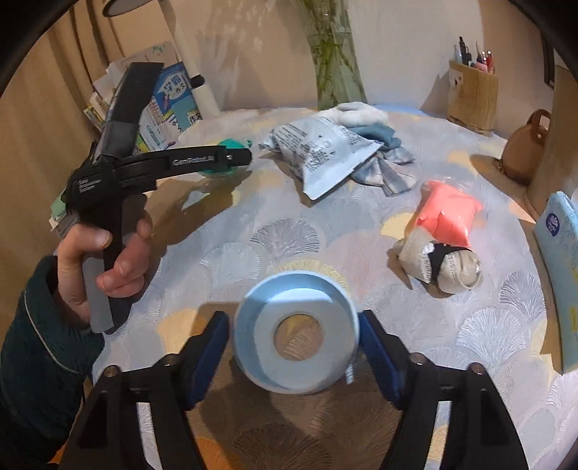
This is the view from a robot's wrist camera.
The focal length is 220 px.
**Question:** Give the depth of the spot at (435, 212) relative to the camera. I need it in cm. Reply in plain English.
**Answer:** Depth: 12.6 cm.

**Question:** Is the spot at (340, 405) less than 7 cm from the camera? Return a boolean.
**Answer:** False

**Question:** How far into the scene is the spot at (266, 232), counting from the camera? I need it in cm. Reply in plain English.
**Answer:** Roughly 17.9 cm from the viewpoint.

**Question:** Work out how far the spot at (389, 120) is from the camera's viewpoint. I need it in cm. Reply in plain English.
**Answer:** 26.8 cm, roughly.

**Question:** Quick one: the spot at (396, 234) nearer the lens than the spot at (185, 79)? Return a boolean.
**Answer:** True

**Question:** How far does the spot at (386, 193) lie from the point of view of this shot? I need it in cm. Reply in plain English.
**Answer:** About 17.6 cm from the camera.

